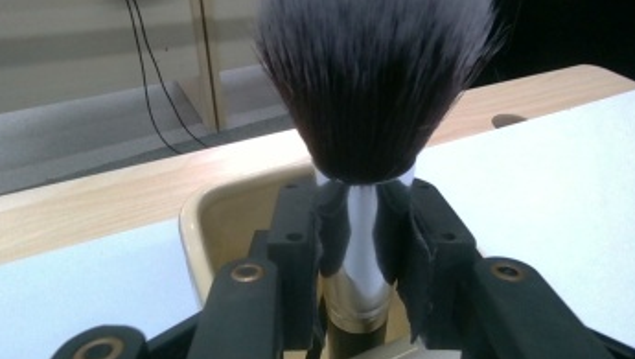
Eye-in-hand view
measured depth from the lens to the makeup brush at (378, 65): 2.6 in
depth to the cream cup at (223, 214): 5.6 in
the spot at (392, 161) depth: 3.0 in
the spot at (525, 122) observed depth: 15.6 in
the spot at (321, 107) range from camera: 2.8 in
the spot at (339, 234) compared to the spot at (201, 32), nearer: the spot at (339, 234)
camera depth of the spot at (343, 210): 3.3 in
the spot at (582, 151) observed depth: 14.2 in
